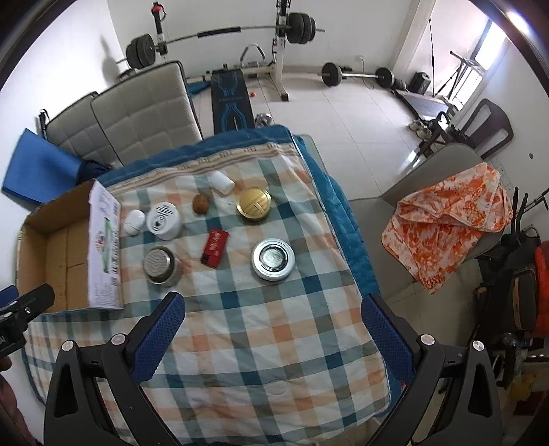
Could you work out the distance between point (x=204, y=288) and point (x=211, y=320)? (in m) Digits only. 0.060
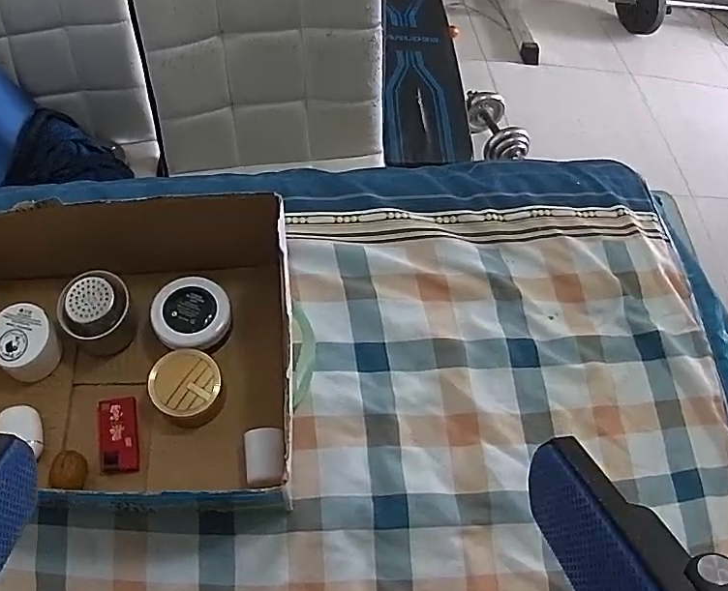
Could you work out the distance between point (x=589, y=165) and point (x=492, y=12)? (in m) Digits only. 1.756
